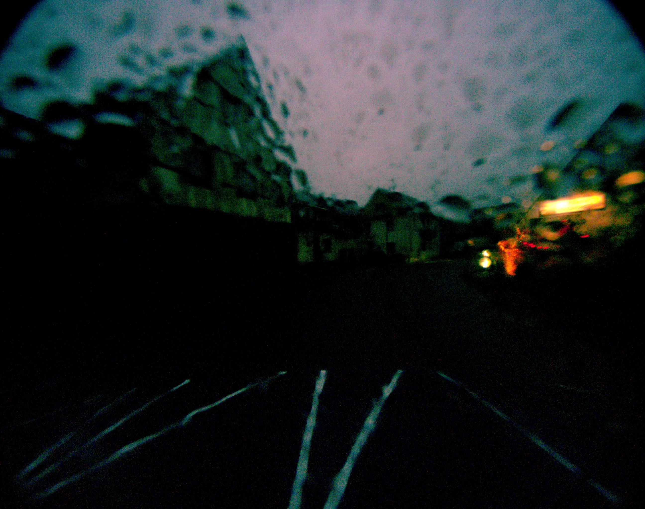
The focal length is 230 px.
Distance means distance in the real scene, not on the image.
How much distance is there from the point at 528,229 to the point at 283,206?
44.0ft

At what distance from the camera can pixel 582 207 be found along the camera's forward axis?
35.4 ft

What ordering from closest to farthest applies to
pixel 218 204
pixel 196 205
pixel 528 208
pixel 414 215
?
pixel 196 205 < pixel 218 204 < pixel 528 208 < pixel 414 215

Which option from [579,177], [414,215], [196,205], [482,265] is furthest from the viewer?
[414,215]

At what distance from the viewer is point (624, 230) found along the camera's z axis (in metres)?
9.86

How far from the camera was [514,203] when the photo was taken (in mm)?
44348

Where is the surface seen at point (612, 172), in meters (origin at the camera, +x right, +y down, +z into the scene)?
(13.06, -3.82, 10.23)

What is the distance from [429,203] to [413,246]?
29.1 ft

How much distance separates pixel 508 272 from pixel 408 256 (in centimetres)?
1581

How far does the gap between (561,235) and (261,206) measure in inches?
580

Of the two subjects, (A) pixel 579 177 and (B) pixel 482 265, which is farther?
(B) pixel 482 265

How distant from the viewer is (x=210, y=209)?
6.68m

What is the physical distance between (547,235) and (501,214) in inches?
1632

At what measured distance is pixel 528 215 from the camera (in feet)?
40.9

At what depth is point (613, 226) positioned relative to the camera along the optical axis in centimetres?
1010

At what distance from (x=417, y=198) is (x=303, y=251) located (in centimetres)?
2994

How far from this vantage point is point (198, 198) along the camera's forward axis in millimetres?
6297

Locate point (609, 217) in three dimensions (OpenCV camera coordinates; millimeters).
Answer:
(12805, -1764, 10159)

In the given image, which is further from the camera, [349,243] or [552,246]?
[349,243]

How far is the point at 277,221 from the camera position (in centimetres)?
1003

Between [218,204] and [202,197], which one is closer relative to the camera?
[202,197]

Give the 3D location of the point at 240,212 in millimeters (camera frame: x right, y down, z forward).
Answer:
(-2862, -1522, 7806)

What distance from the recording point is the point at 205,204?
6.74 meters
